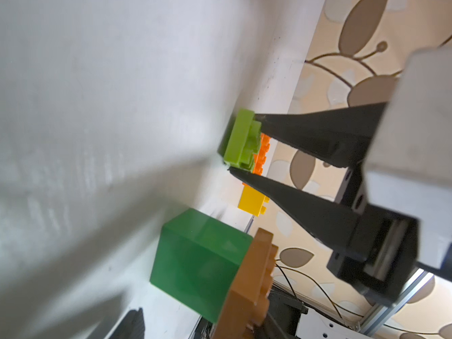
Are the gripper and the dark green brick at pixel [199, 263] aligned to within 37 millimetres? yes
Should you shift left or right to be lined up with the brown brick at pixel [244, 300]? right
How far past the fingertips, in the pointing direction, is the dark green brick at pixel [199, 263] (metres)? 0.015 metres
